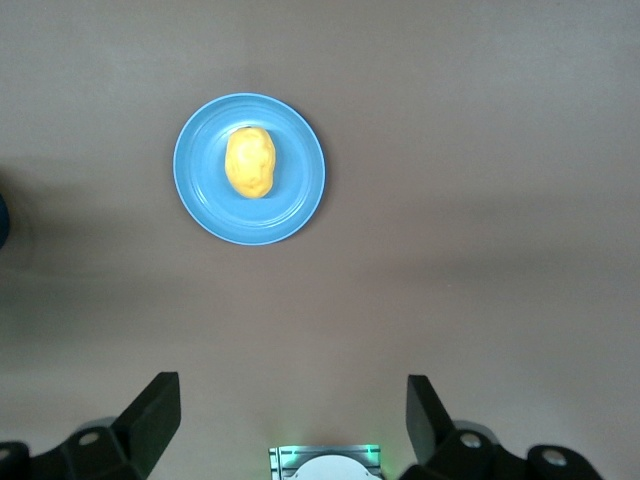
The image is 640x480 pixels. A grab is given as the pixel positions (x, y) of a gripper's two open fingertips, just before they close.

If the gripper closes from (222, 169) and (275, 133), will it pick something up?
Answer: Yes

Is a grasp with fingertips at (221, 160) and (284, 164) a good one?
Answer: Yes

